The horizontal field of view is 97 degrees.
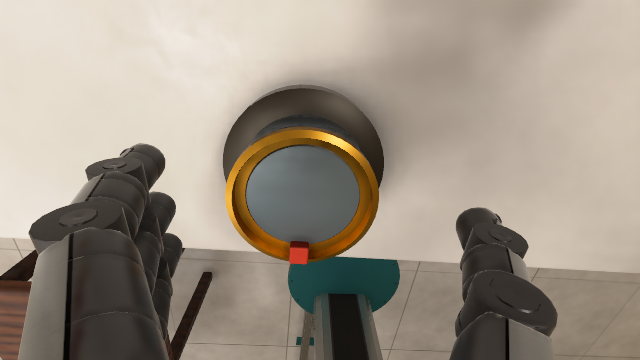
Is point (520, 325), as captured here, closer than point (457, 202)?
Yes

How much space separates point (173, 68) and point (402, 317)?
1681mm

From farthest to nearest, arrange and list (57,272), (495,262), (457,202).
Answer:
(457,202), (495,262), (57,272)

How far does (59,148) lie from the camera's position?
0.899 ft

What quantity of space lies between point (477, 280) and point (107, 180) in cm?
11.6

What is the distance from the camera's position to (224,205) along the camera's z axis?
30.8 centimetres

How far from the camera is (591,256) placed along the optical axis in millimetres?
359

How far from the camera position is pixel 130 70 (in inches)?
9.66

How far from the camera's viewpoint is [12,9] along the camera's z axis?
0.223m

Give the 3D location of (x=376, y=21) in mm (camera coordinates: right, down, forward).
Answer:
(47, -132, 235)

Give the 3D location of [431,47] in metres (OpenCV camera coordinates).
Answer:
(0.097, -0.115, 0.245)

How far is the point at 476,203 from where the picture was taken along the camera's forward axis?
0.318 meters

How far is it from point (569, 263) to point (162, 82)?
51.1cm

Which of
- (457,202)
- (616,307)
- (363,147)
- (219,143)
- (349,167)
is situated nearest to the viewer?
(349,167)

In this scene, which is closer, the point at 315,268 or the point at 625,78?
the point at 625,78

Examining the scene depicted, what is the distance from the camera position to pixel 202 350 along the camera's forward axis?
1.637 m

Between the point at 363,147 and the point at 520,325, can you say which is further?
the point at 363,147

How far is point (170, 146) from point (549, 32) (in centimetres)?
35.7

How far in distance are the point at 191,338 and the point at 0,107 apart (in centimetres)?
169.5

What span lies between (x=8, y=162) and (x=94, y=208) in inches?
12.82

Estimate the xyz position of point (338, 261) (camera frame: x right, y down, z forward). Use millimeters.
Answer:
(68, 301, 1047)

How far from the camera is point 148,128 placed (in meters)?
0.268

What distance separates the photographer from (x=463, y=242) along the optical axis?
12.4 cm
